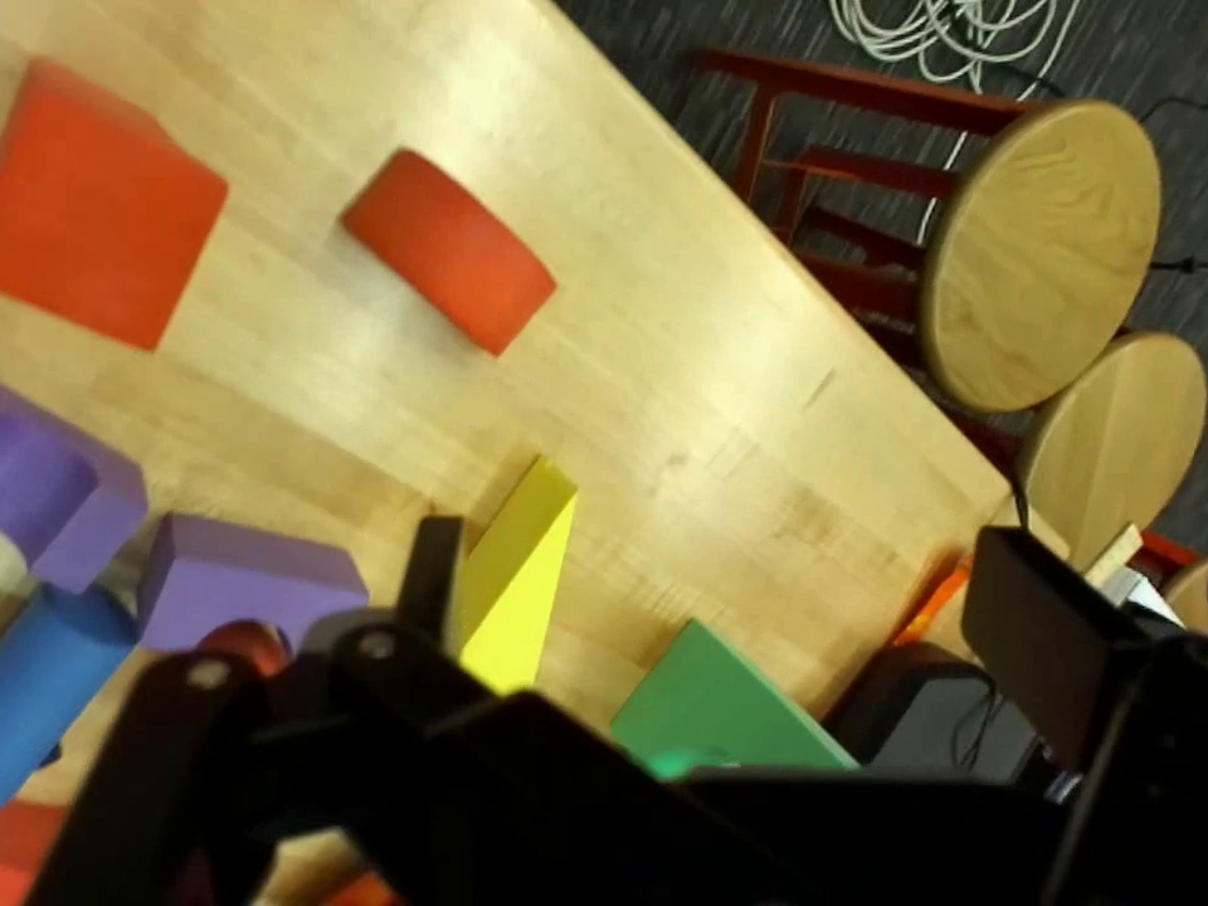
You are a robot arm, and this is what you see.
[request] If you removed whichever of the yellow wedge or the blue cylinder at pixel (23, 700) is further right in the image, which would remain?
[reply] The blue cylinder.
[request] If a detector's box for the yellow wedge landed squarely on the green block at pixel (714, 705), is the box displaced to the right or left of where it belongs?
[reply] Right.
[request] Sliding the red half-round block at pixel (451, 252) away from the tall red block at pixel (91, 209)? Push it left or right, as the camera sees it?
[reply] Right.
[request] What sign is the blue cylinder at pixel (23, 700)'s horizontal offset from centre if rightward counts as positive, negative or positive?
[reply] Negative.
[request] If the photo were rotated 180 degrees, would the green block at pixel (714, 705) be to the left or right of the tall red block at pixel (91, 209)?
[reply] Left.
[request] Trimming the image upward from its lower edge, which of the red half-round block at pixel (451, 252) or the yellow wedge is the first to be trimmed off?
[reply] The yellow wedge.
